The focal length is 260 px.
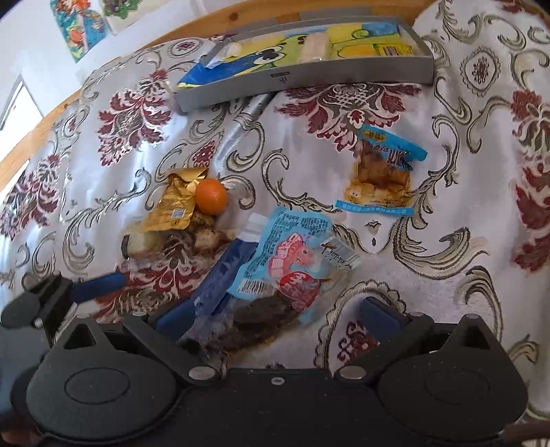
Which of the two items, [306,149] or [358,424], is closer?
[358,424]

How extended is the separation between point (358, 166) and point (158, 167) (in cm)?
27.6

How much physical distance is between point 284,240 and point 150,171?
0.817 ft

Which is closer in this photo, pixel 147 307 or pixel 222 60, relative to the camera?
pixel 147 307

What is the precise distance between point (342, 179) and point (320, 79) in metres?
0.13

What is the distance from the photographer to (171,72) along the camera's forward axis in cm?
35.8

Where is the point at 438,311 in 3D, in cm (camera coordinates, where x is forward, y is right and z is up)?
(12.5, 9.4, -4.3)

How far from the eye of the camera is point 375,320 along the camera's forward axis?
0.11m

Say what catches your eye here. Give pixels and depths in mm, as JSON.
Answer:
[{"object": "grey tray", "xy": [309, 74], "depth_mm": 256}, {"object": "dark blue pack", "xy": [220, 272], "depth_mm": 201}, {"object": "orange", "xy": [210, 196], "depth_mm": 244}, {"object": "gold pouch", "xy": [174, 205], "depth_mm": 254}, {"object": "loose cloth", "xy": [430, 275], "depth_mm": 134}, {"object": "pale wrapped cake", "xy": [141, 242], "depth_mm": 245}]

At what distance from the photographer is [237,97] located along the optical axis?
30.8 centimetres

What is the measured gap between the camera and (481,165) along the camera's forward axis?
16.6 cm

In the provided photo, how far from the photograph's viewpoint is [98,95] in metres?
0.35

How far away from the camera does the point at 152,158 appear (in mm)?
337

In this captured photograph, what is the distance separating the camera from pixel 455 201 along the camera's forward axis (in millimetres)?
173

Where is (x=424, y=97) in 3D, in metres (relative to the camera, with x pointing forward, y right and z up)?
(0.217, 0.160, 0.153)

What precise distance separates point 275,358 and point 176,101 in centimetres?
36.1

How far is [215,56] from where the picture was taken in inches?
15.55

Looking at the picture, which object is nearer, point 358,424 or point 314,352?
point 358,424
